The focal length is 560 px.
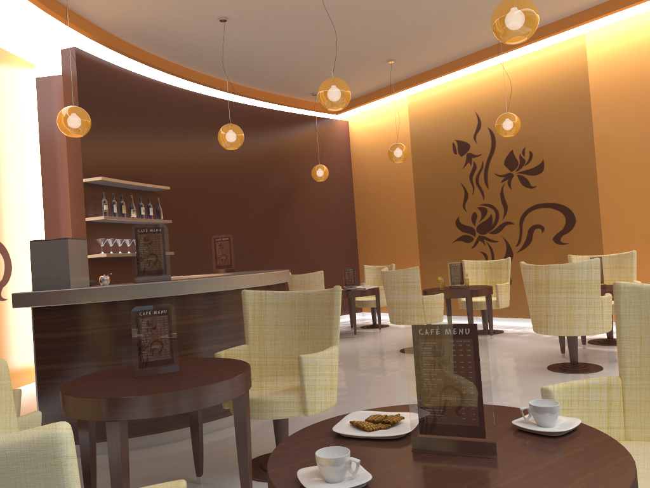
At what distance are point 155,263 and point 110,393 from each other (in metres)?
1.76

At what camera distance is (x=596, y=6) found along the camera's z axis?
6.82 m

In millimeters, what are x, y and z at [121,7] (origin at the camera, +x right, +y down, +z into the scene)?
(-2168, -2520, 5999)

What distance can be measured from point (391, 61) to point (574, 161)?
291cm

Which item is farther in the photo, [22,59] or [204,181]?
[204,181]

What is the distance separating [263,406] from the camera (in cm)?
298

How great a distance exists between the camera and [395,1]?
6.33m

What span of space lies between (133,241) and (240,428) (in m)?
1.89

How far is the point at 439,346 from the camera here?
140 centimetres

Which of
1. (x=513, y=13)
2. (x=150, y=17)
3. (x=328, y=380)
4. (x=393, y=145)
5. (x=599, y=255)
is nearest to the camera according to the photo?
(x=328, y=380)

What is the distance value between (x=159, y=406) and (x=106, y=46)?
562 centimetres

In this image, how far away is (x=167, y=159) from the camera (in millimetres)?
7850

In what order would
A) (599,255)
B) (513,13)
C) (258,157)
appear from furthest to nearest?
1. (258,157)
2. (599,255)
3. (513,13)

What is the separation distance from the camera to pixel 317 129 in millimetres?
10364

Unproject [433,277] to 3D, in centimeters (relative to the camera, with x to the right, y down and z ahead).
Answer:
(182, 57, 946)

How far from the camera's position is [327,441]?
1.54 metres

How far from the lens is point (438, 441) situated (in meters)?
1.41

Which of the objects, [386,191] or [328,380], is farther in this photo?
[386,191]

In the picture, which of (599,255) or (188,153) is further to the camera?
(188,153)

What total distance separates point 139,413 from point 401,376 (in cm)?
351

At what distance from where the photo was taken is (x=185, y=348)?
3.90 metres

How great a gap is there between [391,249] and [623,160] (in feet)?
13.6

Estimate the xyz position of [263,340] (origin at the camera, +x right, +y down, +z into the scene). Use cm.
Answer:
(-39, 61, 357)
